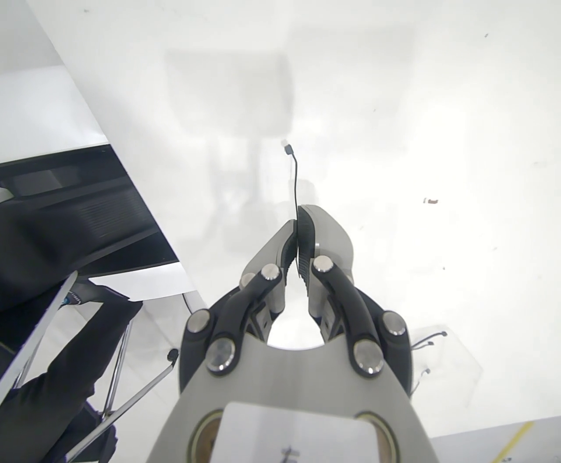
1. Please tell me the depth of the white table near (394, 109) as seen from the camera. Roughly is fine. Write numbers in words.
Five inches.
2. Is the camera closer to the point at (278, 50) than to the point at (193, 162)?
Yes.
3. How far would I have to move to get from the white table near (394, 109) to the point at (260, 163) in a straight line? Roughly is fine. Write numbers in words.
Four inches.
